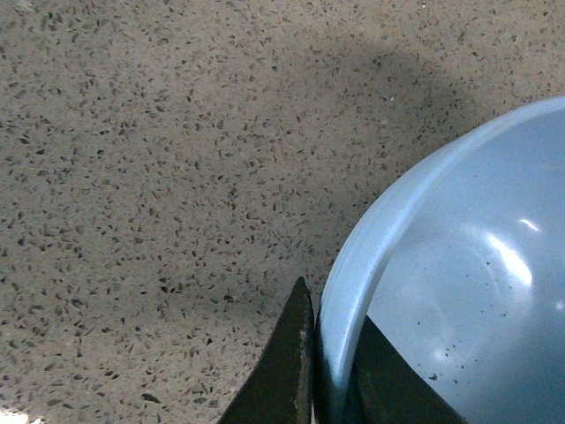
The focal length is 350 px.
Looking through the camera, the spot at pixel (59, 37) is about 12 cm away.
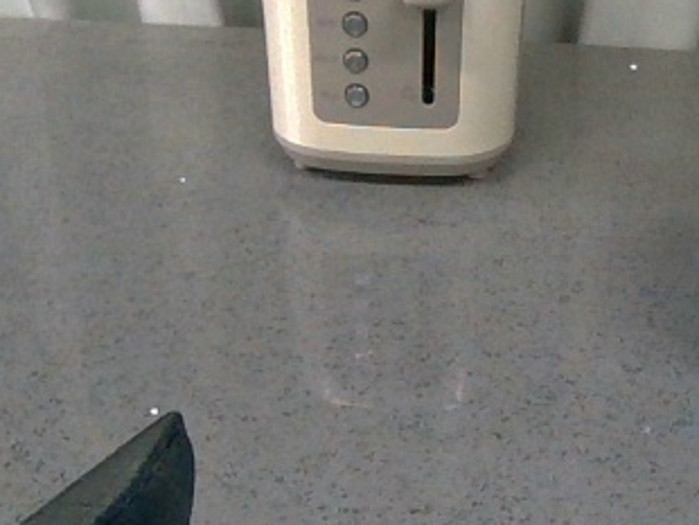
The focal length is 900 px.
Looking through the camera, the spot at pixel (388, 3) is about 48 cm away.
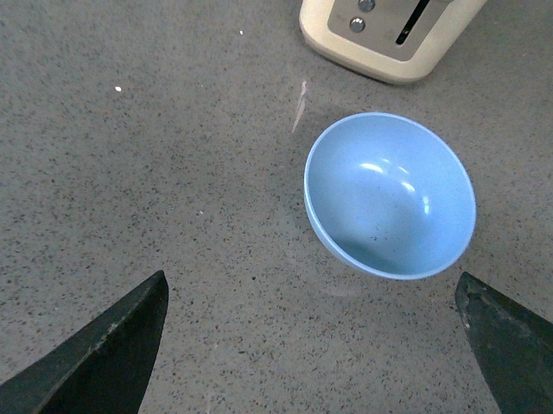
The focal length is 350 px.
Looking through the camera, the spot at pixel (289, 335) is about 26 cm away.
